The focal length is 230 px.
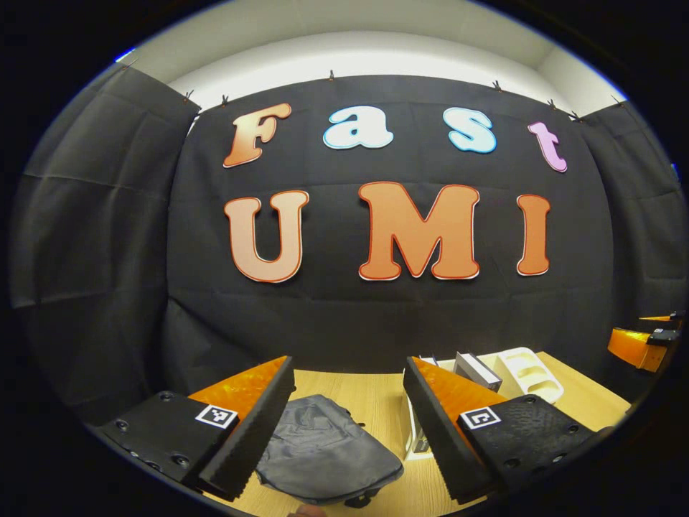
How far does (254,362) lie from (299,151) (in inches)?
35.05

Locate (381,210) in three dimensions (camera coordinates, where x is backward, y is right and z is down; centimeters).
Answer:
(-60.5, 10.0, -14.8)

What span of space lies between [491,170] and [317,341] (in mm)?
822

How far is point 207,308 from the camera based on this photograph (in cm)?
76.1

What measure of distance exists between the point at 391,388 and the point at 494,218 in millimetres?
668

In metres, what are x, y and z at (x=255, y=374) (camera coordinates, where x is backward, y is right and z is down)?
(-0.114, -0.054, 0.079)

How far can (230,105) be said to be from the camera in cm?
67.3

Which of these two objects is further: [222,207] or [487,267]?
[222,207]

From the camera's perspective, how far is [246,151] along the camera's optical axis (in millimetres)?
665

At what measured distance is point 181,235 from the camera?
738 millimetres

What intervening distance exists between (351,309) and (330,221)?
308mm

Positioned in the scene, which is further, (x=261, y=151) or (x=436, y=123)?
(x=261, y=151)

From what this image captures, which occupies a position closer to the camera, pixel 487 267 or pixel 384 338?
pixel 487 267

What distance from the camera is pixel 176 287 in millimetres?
768

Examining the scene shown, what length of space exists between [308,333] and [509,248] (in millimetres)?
706

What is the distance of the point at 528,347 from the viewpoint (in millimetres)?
584

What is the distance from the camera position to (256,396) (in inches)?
3.55

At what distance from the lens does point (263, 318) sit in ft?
2.417

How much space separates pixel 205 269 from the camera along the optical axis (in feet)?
2.422

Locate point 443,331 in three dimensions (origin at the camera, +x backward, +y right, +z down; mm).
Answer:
(-637, 308, 258)

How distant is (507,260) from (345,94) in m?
0.790
